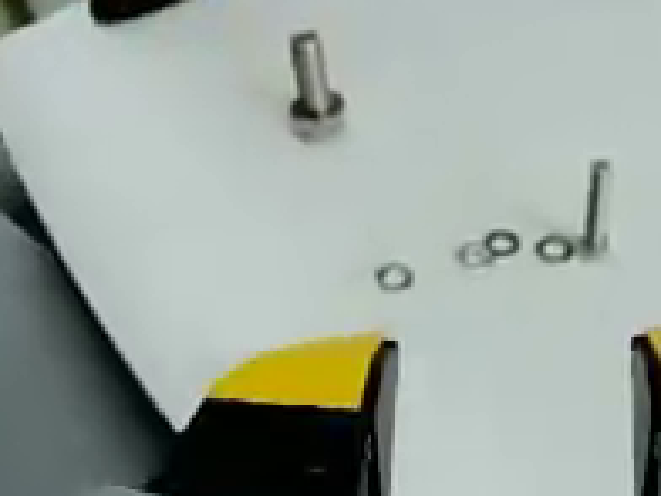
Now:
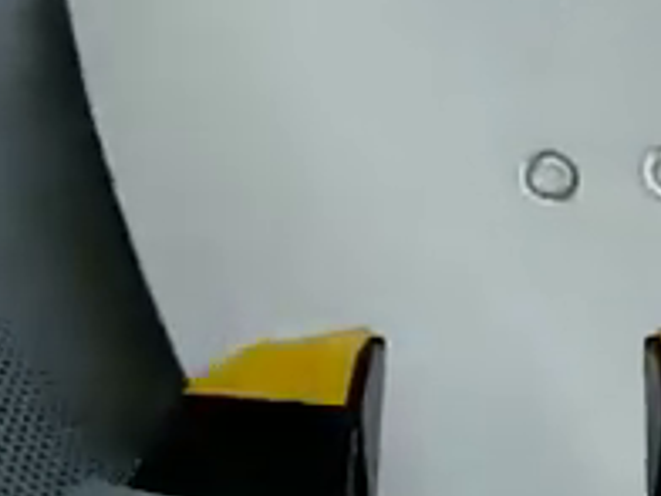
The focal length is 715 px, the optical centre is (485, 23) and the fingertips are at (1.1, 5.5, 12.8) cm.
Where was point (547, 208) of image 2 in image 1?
[395, 296]
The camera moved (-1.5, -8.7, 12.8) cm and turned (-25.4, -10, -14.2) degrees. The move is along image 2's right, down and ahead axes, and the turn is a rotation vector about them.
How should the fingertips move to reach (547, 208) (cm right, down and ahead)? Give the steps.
In image 1: (395, 296)
Lens distortion: significant, but it mostly cancels in the depth
Without the rotation = (395, 296) rotated by (25.4, 10, 14.2) degrees = (501, -45)
Shift in y = -45 - 208 = -253 px
Pixels from centre = -45 - 23 = -68 px
Depth = (focal length * move down - pixels from centre * move ahead) / shift = (715 * (-8.7) - (-68) * 12.8) / (-253) = (-6220.5 - (-870.4)) / (-253) = -5350.1 / (-253) = 21.1 cm
Right of the camera ≈ 1.9 cm
Down from the camera ≈ 5.6 cm
From the fingertips = (right, down, depth) - fingertips = (1.9, 5.6, 21.1) - (1.1, 5.5, 12.8) = (0.8, 0.1, 8.3) cm
Would closing now pinch that exact spot? no
